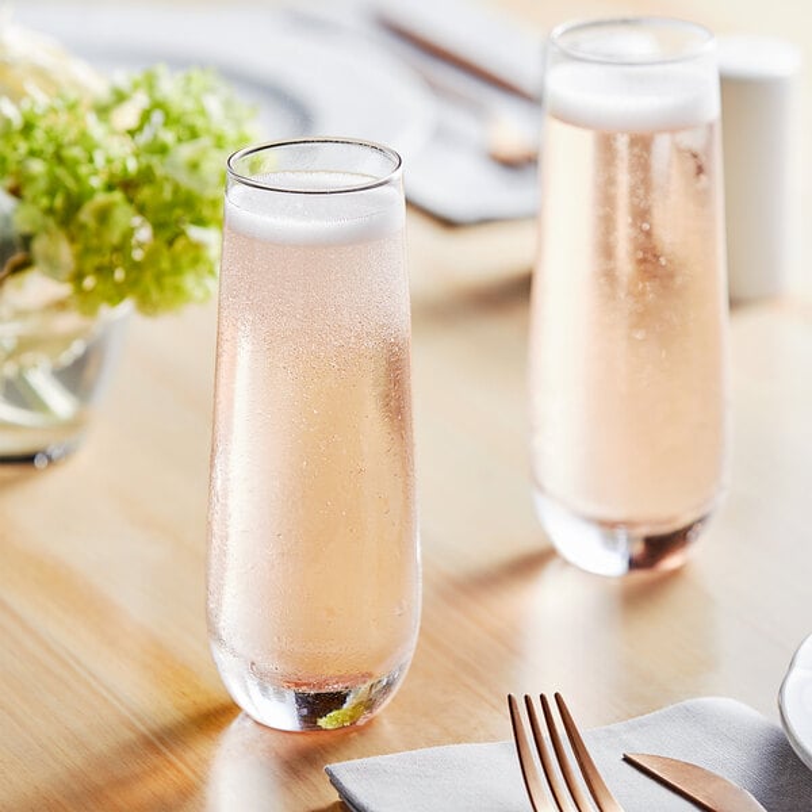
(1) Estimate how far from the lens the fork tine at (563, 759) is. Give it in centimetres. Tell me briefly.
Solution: The fork tine at (563, 759) sits 58.8 cm from the camera.
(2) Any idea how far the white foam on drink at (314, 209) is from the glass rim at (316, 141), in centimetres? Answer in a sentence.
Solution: The white foam on drink at (314, 209) and the glass rim at (316, 141) are 3.0 cm apart.
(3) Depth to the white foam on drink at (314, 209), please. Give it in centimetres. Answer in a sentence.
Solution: The range from the camera to the white foam on drink at (314, 209) is 58.6 cm.
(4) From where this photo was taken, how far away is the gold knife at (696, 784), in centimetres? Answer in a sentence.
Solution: From where the picture was taken, the gold knife at (696, 784) is about 58.6 cm away.
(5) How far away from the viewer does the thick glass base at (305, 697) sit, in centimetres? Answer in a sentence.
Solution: The thick glass base at (305, 697) has a depth from the camera of 62.3 cm.
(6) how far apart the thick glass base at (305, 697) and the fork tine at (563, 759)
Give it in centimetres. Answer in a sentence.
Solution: The Euclidean distance from the thick glass base at (305, 697) to the fork tine at (563, 759) measures 7.5 cm.
